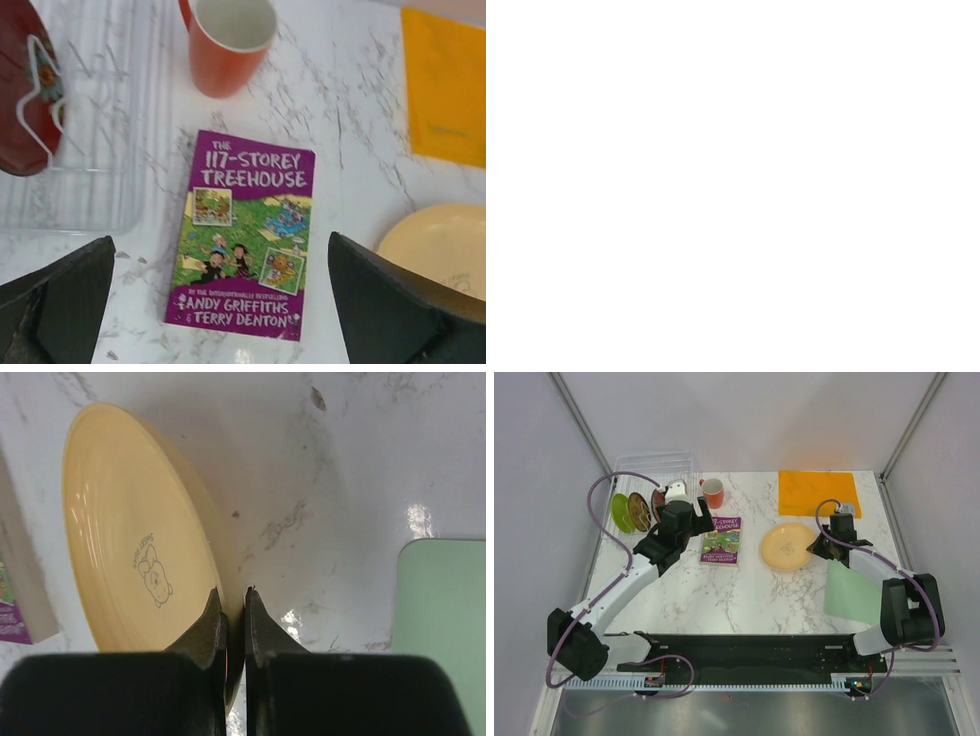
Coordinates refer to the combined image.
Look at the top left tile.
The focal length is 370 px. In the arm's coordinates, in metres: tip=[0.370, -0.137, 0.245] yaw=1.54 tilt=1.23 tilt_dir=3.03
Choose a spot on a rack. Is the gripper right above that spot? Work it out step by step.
Rack: at (119, 113)
Spot straight below the gripper: (175, 293)
Offset right in the image ≈ -0.067 m
Offset up in the image ≈ 0.192 m
Image right, in the arm's axes = (cos(yaw), sin(yaw)) = (cos(1.54), sin(1.54)) = (0.031, 1.000)
Image up, in the arm's axes = (-sin(yaw), cos(yaw)) = (-1.000, 0.031)
Move = offset right · image right + offset up · image up = -0.067 · (0.031, 1.000) + 0.192 · (-1.000, 0.031) = (-0.194, -0.061) m
New position = tip + move = (0.370, -0.137) + (-0.194, -0.061) = (0.176, -0.198) m
Length of the move = √((-0.194)² + (-0.061)²) = 0.203 m
Lined up (within 0.02 m)? 0.203 ≥ 0.02, so no
